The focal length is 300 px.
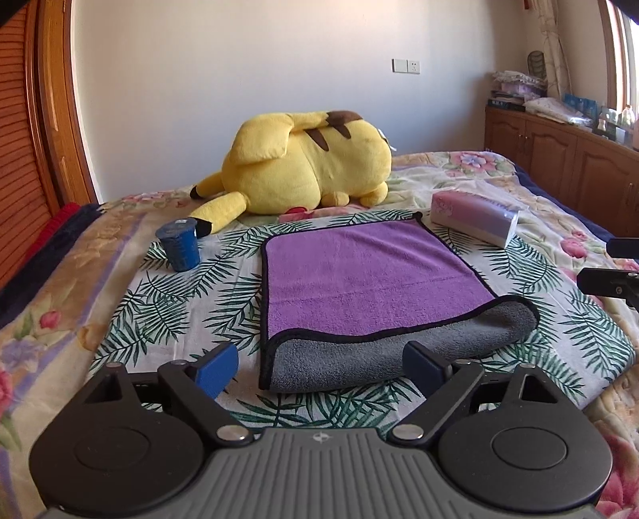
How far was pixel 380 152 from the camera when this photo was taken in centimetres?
61.8

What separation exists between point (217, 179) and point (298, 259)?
0.419m

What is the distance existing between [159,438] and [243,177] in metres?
0.582

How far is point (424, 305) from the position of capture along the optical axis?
33.2 cm

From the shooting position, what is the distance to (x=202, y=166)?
1499mm

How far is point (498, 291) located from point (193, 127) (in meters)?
1.614

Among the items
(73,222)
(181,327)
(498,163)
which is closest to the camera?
(181,327)

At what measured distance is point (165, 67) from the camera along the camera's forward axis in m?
1.122

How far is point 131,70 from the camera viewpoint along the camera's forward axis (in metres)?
1.069

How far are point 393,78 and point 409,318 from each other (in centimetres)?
160.4

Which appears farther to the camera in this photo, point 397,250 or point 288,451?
point 397,250

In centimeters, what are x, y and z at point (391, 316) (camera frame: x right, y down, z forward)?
(7.6, 4.4, 32.2)

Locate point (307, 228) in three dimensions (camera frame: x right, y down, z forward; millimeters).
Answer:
(-28, -86, 525)

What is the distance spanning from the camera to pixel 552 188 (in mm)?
1151

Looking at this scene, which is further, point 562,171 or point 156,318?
point 562,171

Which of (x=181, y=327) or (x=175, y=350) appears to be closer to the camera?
(x=175, y=350)

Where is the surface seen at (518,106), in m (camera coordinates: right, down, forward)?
(1.140, -0.994, 1.240)

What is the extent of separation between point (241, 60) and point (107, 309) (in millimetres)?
1446

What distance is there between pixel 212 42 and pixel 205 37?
2.19 inches

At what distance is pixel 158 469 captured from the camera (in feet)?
0.141

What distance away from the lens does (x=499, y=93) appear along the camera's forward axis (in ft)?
4.447

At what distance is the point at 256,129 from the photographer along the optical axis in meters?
0.545

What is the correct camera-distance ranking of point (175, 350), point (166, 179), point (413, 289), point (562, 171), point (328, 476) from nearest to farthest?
point (328, 476)
point (175, 350)
point (413, 289)
point (562, 171)
point (166, 179)
